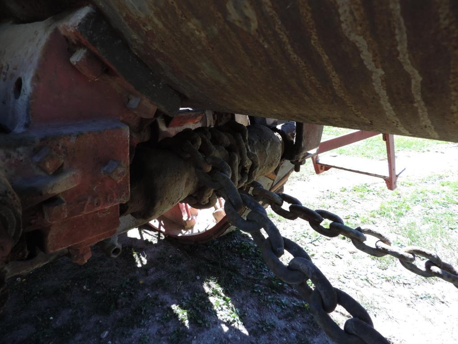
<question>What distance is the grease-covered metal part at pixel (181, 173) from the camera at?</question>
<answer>4.2 feet</answer>
